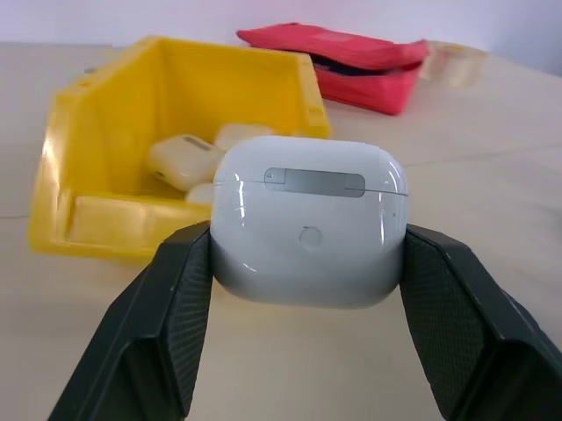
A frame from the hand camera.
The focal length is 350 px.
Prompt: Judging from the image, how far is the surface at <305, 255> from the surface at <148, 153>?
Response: Approx. 20.7 cm.

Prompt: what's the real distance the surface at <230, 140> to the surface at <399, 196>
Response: Approx. 17.4 cm.

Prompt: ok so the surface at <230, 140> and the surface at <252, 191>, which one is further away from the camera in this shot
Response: The surface at <230, 140>.

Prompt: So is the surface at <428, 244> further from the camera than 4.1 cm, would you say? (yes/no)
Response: Yes.

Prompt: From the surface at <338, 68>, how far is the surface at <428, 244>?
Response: Approx. 39.4 cm.

